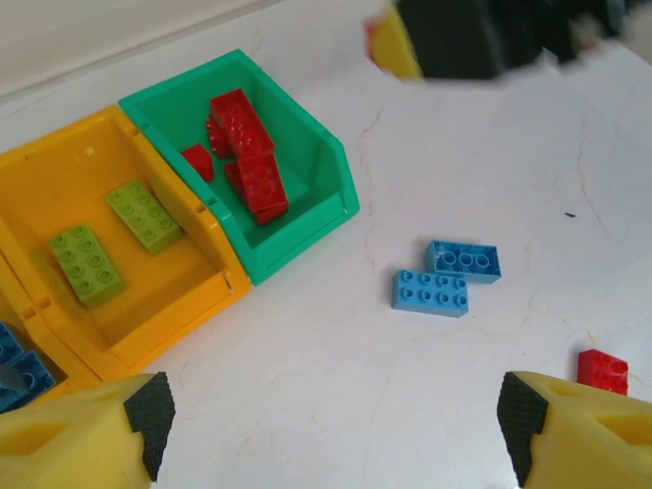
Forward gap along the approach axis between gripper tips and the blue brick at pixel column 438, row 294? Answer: Roughly 22.6 cm.
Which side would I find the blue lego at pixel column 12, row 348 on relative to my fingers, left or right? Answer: Left, as far as I can tell.
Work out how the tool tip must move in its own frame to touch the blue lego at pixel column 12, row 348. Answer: The hand-frame displacement from the fingertips to the blue lego at pixel column 12, row 348 is 22.4 cm to the left, 11.6 cm down and 14.9 cm forward.
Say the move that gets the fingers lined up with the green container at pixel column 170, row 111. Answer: Move the gripper 14.0 cm to the left and 2.5 cm up.
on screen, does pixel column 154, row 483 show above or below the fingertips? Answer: Pixel column 154, row 483 appears below the fingertips in the photo.
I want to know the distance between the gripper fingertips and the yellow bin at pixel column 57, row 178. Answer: 32.7 cm.
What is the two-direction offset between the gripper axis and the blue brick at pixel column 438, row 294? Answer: To line the gripper up with the blue brick at pixel column 438, row 294 in its own frame, it should move 9.4 cm to the right and 11.8 cm down.
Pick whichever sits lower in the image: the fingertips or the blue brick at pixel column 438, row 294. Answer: In the image, the fingertips appear lower than the blue brick at pixel column 438, row 294.
